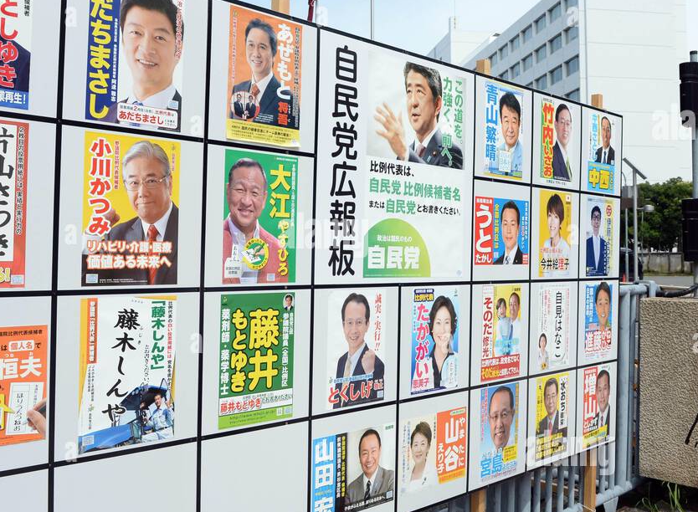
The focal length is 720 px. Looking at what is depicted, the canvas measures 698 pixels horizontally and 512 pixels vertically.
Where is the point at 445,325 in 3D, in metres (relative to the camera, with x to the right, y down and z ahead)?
(0.56, 0.40, 4.19)

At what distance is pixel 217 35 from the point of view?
10.1ft

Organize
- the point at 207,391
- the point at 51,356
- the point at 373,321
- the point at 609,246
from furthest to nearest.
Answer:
1. the point at 609,246
2. the point at 373,321
3. the point at 207,391
4. the point at 51,356

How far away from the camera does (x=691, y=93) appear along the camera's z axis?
21.4 feet

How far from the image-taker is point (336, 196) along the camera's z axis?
3589 millimetres

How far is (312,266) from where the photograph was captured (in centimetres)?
346

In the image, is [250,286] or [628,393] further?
[628,393]

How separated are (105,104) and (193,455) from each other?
1.46 meters

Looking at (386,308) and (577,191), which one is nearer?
(386,308)

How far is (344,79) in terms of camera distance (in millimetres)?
3646

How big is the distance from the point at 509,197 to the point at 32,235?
3062mm

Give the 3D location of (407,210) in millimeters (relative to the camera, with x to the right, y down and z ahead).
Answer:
(318, -250, 3956)

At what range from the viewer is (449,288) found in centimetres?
422

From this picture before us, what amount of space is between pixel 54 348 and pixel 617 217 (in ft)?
15.1

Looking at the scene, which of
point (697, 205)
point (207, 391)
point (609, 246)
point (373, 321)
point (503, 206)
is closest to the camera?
point (207, 391)

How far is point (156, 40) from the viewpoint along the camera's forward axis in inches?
113

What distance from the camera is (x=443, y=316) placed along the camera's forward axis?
4175 millimetres

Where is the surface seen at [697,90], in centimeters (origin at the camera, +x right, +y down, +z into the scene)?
(308, -146, 649)

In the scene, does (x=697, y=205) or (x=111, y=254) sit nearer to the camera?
(x=111, y=254)

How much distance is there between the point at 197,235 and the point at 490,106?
233 cm

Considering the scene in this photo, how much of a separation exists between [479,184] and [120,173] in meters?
2.38

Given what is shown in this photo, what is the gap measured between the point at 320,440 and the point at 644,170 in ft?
226

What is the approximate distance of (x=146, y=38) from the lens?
283cm
